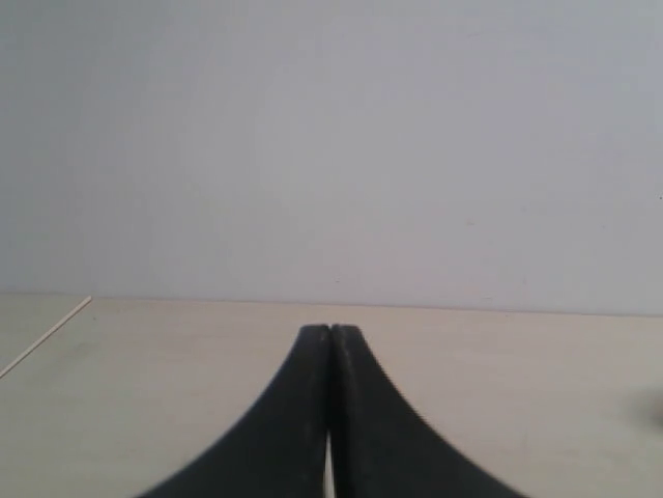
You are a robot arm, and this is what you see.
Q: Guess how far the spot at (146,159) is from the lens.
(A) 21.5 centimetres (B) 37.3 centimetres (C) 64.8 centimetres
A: (C)
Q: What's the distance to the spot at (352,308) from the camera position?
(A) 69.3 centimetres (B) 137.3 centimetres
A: (A)
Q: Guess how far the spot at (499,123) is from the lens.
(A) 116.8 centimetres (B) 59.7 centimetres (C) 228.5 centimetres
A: (B)
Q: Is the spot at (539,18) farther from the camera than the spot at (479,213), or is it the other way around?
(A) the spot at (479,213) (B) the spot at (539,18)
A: (A)
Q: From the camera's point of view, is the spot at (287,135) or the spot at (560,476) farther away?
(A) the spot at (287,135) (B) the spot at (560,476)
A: (A)
